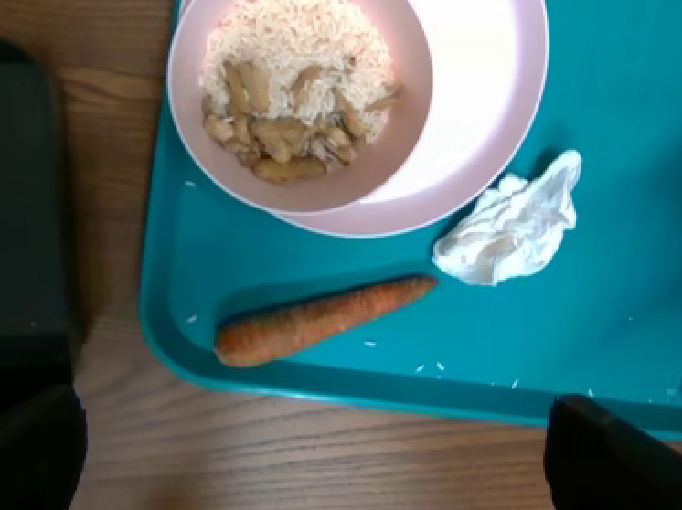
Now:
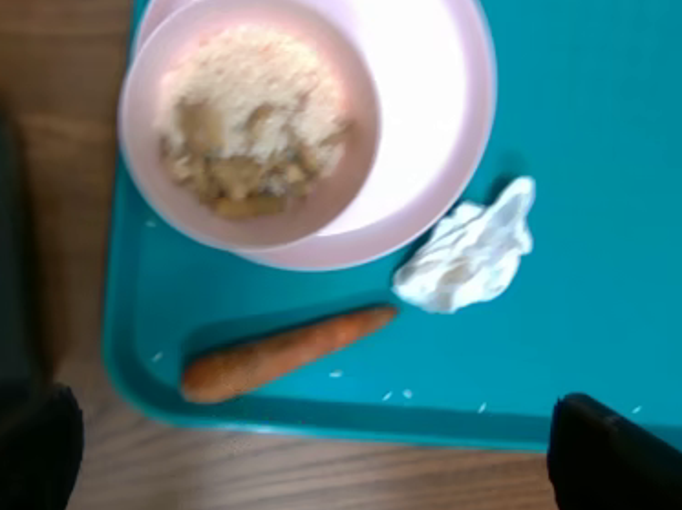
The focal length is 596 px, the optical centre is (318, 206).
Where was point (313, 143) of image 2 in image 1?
[360, 107]
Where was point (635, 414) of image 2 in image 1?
[667, 396]
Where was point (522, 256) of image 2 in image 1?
[565, 232]
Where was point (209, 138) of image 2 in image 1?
[255, 98]
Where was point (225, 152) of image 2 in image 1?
[271, 113]
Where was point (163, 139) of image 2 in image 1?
[208, 98]
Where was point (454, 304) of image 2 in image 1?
[495, 277]
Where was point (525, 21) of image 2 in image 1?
out of view
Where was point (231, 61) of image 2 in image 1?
[280, 19]
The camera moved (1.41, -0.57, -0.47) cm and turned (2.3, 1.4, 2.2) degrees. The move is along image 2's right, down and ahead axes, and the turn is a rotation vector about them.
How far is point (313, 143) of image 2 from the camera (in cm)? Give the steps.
Match in image 1: (360, 107)
Lens distortion: small
With the camera's turn undone = (360, 107) rotated by (-2.3, -1.4, -2.2) degrees = (342, 130)
Shift in x = 342 - 313 = 29 px
Pixels from centre = 342 - 318 = 24 px
Depth = (focal length × move right - pixels from centre × move ahead) / shift = (596 × 1.41 - 24 × (-0.47)) / 29 = (840.36 - (-11.28)) / 29 = 851.64 / 29 = 29.4 cm
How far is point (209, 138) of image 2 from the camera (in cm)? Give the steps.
Match in image 1: (255, 98)
Lens distortion: small
With the camera's turn undone = (255, 98) rotated by (-2.3, -1.4, -2.2) degrees = (237, 125)
Shift in x = 237 - 209 = 28 px
Pixels from centre = 237 - 318 = -81 px
Depth = (focal length × move right - pixels from centre × move ahead) / shift = (596 × 1.41 - (-81) × (-0.47)) / 28 = (840.36 - 38.07) / 28 = 802.29 / 28 = 28.7 cm
